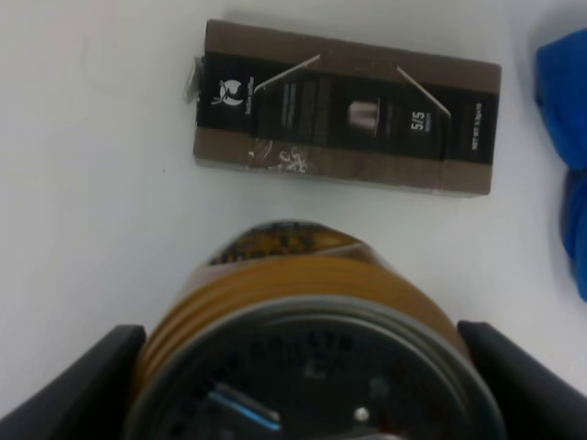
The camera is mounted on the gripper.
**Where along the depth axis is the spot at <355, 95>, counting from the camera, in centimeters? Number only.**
27.5

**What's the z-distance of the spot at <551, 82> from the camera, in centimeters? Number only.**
30.3

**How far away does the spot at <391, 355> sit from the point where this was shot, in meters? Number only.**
0.089

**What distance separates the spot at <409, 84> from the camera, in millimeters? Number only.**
279

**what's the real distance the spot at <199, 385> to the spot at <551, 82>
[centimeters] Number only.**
28.4

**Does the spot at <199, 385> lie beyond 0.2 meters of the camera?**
No.

